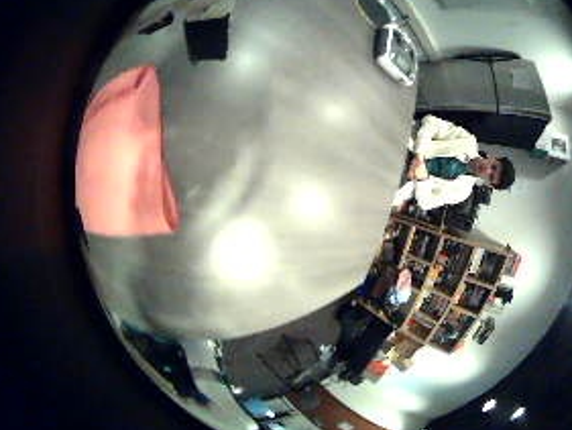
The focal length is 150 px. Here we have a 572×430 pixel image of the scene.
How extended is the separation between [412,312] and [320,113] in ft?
7.395

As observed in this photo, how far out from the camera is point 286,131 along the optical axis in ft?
0.772

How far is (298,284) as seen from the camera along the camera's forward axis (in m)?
0.357

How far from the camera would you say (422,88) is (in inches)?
36.72

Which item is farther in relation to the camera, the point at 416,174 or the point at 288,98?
the point at 416,174

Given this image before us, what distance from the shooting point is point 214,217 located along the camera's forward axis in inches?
9.64

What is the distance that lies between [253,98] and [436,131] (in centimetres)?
98.7

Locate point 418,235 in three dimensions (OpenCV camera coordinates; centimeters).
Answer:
(158.0, 34.0, 142.8)

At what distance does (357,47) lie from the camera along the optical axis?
7.70 inches

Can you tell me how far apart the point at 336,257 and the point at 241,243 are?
23.8cm

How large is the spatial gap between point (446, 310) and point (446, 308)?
0.026 m

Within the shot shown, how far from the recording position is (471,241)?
0.766 m

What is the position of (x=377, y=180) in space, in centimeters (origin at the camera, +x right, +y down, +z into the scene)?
(24.4, -9.1, 35.6)

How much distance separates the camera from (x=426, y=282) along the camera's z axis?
120.6 centimetres

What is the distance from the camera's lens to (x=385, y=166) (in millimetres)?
352

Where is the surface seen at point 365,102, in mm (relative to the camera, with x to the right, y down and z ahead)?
(165, -261, 260)

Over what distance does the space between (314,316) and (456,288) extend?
1772 millimetres

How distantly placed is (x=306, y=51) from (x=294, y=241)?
36.3 cm

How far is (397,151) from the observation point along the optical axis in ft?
1.171

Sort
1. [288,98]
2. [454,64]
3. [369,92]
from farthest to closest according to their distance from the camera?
[454,64] → [369,92] → [288,98]

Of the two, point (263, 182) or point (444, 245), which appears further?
point (444, 245)

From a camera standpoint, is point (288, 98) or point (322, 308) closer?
point (288, 98)

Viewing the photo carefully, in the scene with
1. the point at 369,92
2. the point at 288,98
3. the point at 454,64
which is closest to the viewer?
the point at 288,98
